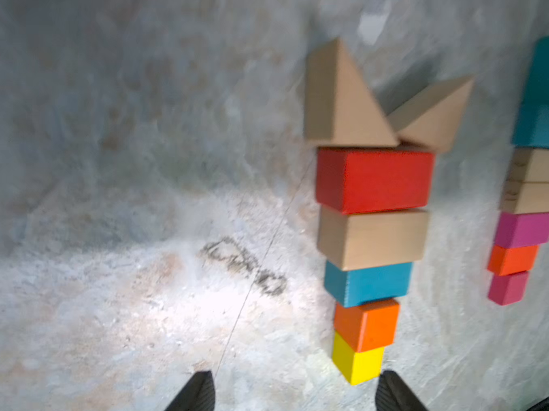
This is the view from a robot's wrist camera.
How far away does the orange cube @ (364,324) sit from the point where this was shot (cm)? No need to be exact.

about 16 centimeters

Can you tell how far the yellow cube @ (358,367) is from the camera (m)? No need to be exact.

about 0.18 meters

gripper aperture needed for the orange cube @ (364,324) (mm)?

about 39 millimeters

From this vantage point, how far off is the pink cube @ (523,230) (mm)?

about 232 millimeters

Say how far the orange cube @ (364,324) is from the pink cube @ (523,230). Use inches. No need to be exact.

about 7 inches

